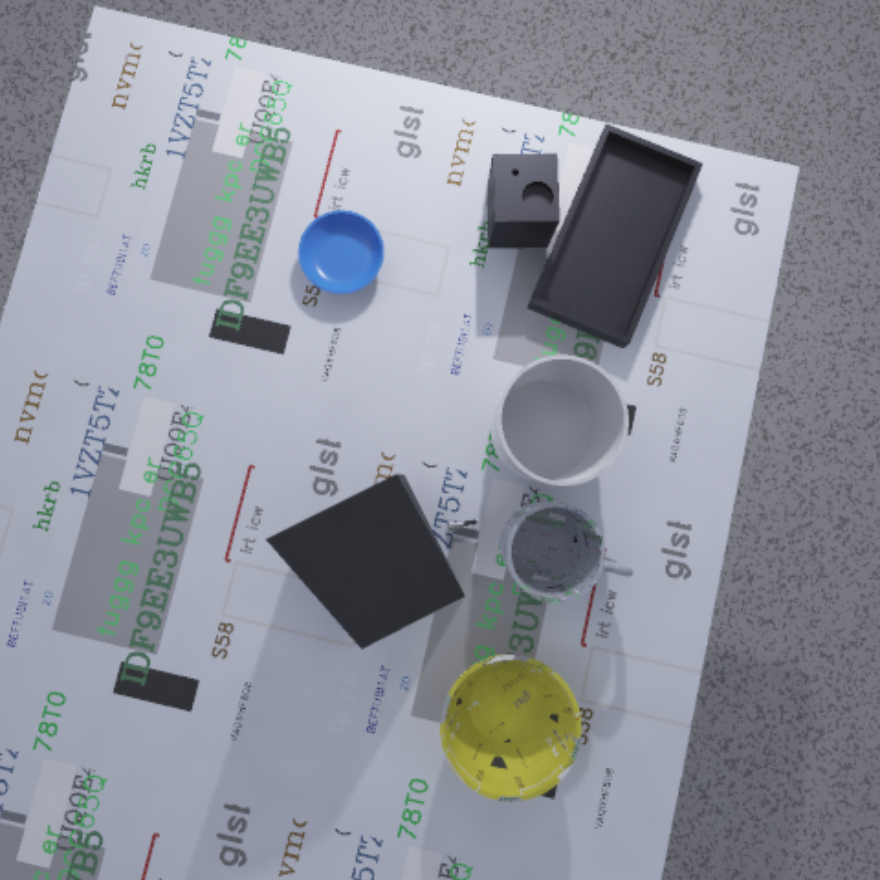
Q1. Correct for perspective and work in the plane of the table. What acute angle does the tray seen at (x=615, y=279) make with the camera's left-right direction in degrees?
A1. 67°.

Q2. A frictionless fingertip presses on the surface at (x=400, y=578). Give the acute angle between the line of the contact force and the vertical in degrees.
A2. 43°.

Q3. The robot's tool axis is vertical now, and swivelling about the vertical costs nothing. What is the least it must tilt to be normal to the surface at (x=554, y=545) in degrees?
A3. 0°.

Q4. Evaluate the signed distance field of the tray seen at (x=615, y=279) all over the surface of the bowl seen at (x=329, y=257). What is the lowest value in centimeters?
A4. 15.7 cm.

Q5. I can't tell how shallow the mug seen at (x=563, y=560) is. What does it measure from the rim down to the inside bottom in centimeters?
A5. 7.4 cm.

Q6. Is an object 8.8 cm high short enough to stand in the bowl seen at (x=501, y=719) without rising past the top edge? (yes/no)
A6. No.

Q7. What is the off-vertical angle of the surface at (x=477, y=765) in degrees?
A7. 26°.

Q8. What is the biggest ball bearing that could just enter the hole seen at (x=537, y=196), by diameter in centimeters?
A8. 3.0 cm.

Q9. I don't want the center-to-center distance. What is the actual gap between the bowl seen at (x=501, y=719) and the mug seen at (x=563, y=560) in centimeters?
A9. 5.7 cm.

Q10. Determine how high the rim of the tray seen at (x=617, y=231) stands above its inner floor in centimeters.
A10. 1.4 cm.

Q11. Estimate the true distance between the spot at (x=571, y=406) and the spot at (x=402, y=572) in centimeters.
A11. 24.1 cm.

